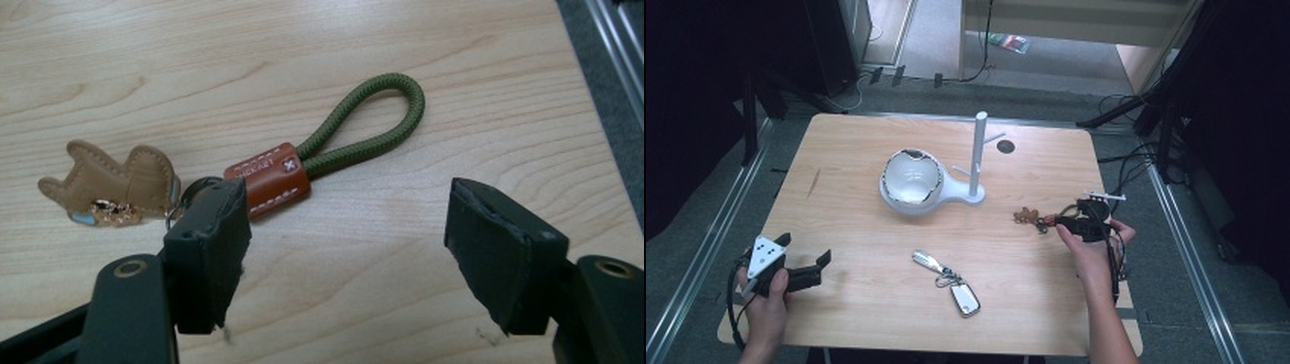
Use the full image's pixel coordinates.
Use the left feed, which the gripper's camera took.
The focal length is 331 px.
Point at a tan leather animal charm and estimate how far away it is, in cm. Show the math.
Position in the image: (114, 182)
Edge pixels: (43, 178), (179, 191)
Size in pixels = √((179 - 43)² + (191 - 178)²) = 137 px
True size ≈ 5.4 cm
Depth = focal length × true size / size in pixels = 331 × 5.4 / 137 = 13.0 cm
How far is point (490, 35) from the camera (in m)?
0.17
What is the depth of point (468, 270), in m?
0.09
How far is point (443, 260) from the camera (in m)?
0.14
